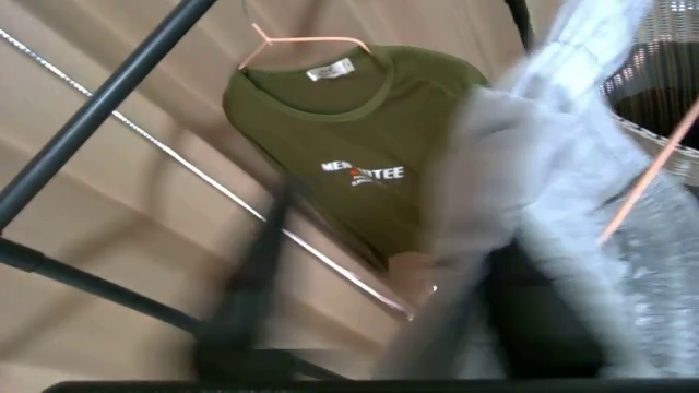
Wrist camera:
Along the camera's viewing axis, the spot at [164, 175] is 52.6 centimetres out.
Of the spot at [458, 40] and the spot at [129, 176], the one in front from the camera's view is the spot at [129, 176].
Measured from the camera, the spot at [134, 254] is 57.2 centimetres away.
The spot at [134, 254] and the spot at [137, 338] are 14.5 centimetres apart.
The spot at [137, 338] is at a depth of 59.1 centimetres.
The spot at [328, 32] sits 61.1 centimetres from the camera.
